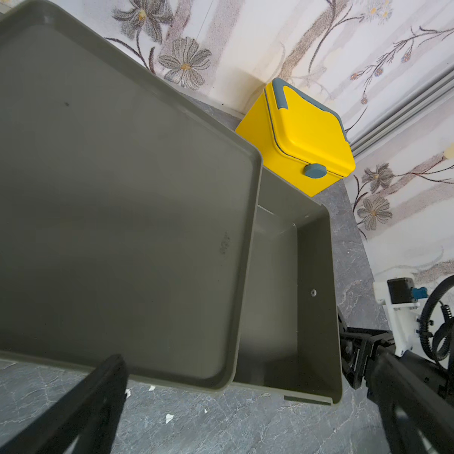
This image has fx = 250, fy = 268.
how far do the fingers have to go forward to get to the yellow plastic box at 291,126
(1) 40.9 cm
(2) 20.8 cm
1
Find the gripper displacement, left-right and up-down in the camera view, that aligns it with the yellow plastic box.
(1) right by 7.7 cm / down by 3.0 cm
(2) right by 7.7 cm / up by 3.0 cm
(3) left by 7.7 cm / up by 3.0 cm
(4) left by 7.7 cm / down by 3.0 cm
2
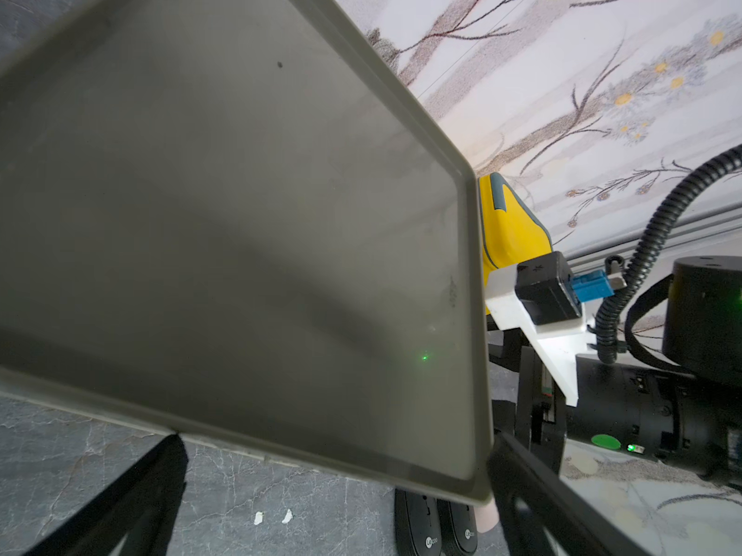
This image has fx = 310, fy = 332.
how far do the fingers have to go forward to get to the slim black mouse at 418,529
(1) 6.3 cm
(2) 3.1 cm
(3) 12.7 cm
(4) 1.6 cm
3
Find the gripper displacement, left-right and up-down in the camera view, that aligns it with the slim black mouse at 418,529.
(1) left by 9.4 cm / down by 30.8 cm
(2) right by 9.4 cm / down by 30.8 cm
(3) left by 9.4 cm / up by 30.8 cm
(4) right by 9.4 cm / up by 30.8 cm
2
